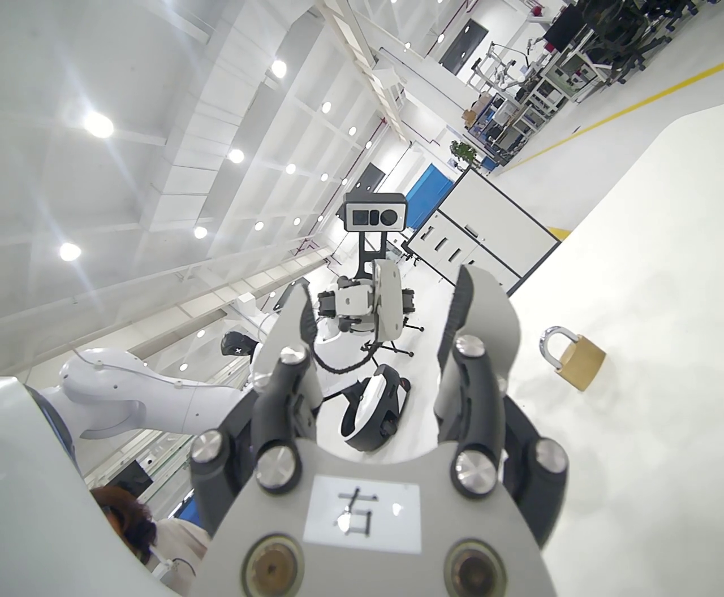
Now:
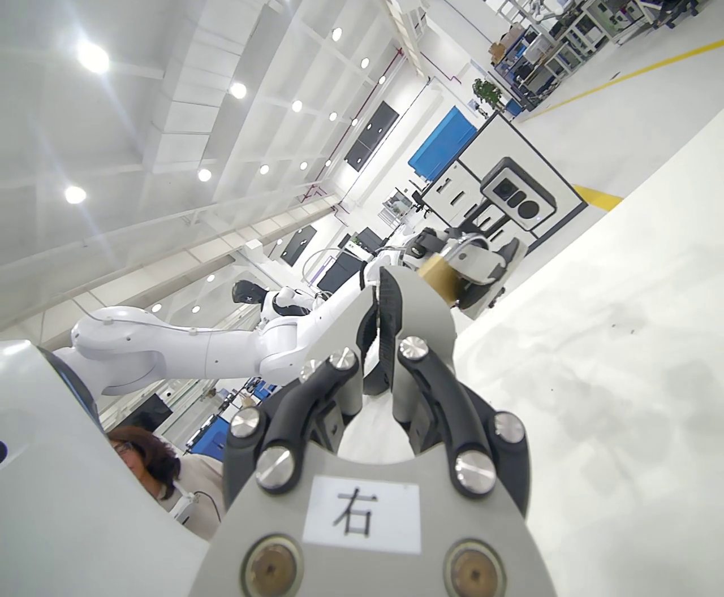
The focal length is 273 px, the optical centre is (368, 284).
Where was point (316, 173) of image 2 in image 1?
[309, 228]
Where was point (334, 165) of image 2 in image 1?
[325, 220]
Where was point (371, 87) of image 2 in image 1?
[358, 151]
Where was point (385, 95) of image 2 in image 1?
[372, 158]
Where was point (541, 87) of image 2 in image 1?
[511, 144]
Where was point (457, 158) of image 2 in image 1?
[437, 208]
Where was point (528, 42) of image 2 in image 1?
[496, 107]
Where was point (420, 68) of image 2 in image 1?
[402, 133]
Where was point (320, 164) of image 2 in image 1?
[312, 220]
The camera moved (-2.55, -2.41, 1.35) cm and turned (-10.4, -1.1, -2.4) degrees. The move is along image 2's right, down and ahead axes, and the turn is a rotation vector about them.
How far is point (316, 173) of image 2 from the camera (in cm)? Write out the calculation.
Match in image 1: (309, 228)
Lens distortion: small
With the camera's turn undone = (309, 228) rotated by (10.4, 1.1, 2.4) degrees = (315, 172)
Parallax in x = 315 - 316 = -1 px, too small to triangulate
Estimated depth ~ 637.9 cm
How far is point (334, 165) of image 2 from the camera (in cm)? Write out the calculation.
Match in image 1: (325, 220)
Lens distortion: small
With the camera's turn undone = (325, 220) rotated by (10.4, 1.1, 2.4) degrees = (332, 163)
Parallax in x = 332 - 334 = -2 px, too small to triangulate
Estimated depth ~ 631.1 cm
